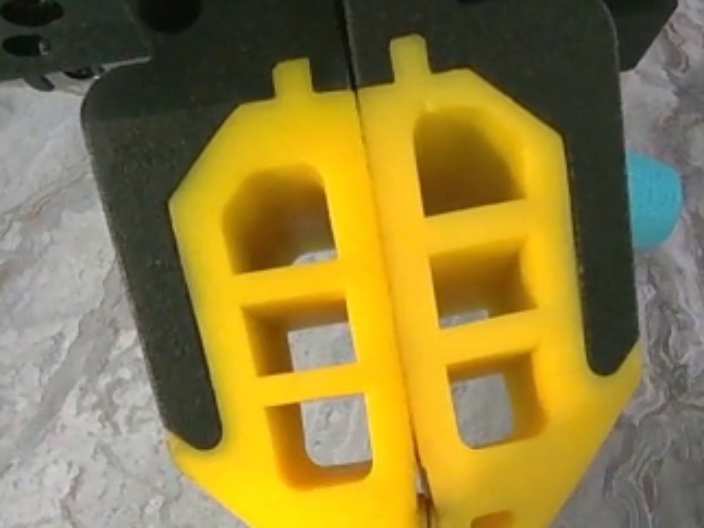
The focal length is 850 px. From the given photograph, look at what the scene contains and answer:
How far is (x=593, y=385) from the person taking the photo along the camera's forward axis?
0.292ft

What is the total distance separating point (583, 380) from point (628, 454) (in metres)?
0.246

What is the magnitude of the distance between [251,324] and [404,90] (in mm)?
28

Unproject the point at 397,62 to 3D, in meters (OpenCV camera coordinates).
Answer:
(0.005, -0.019, 0.083)

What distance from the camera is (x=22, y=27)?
10.0 centimetres

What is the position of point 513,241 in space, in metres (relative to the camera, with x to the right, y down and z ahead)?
(0.017, -0.002, 0.087)

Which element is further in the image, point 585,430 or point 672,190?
point 672,190

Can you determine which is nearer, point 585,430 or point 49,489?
point 585,430

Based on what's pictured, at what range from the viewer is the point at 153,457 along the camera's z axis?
0.895 ft

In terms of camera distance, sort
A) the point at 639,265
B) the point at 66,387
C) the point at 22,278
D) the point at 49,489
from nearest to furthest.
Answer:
the point at 49,489
the point at 66,387
the point at 22,278
the point at 639,265

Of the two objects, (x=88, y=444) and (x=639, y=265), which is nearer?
(x=88, y=444)

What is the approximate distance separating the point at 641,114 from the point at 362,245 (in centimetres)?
40.5

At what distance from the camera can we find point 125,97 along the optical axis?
8.5cm

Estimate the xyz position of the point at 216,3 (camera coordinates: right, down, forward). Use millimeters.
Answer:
(-13, -25, 86)

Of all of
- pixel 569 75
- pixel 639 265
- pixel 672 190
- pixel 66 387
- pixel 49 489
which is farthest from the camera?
pixel 639 265

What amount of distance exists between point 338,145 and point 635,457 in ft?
0.878

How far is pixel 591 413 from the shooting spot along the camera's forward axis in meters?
0.089

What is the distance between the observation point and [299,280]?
0.086 meters

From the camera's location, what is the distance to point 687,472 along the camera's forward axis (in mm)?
314

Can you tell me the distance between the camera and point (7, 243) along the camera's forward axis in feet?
1.019

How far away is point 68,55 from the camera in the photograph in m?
0.108

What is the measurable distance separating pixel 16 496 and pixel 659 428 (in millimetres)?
231

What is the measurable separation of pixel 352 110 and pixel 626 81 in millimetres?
420
